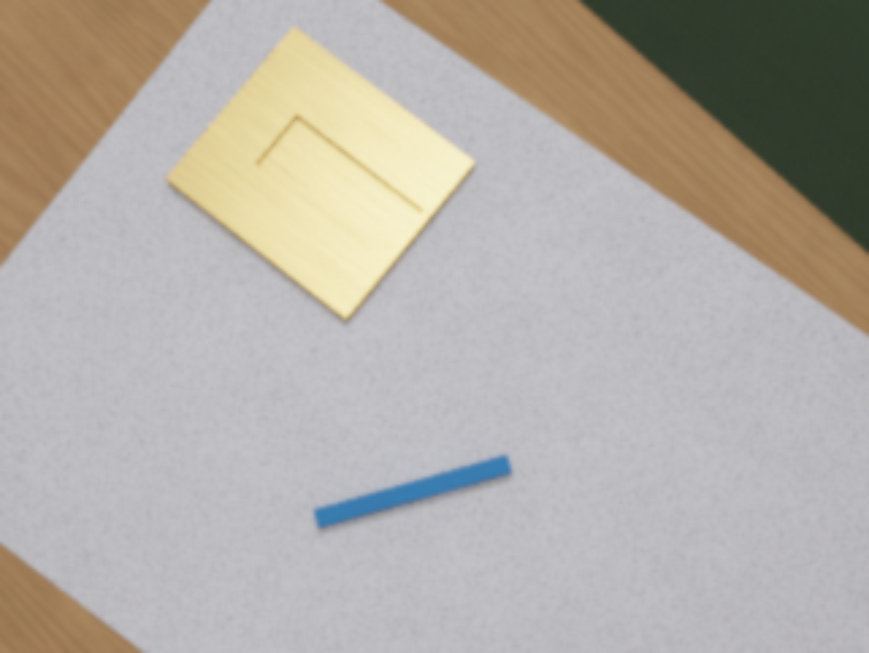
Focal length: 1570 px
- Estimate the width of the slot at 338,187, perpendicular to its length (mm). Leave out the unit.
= 45
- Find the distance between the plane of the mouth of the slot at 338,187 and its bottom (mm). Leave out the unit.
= 6
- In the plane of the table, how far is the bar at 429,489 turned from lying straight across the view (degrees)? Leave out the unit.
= 16
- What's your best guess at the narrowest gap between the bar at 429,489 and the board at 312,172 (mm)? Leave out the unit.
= 116
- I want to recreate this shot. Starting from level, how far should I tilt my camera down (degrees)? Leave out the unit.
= 76
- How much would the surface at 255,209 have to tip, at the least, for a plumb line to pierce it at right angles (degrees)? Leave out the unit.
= 0
